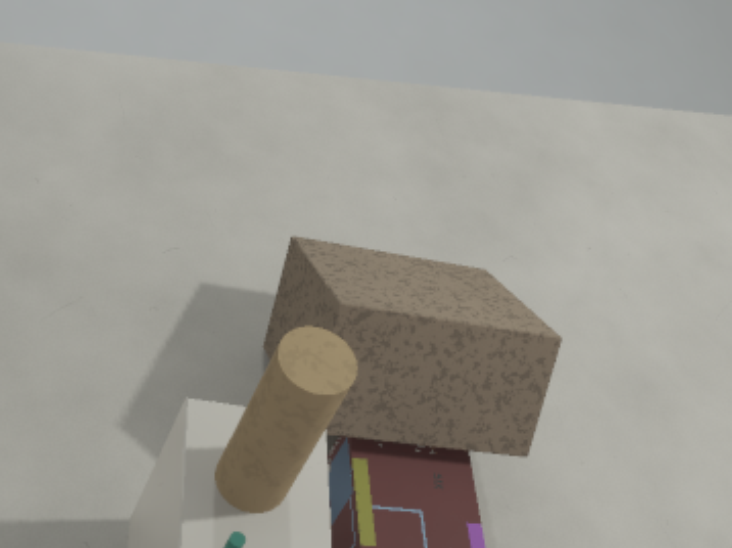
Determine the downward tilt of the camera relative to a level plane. Around 44 deg
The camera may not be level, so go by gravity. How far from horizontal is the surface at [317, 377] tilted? Around 0 deg
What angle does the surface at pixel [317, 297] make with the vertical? Around 0 deg
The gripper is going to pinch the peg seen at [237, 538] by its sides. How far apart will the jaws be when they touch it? Around 0.4cm
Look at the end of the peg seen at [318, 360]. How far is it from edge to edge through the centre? Around 2.1cm
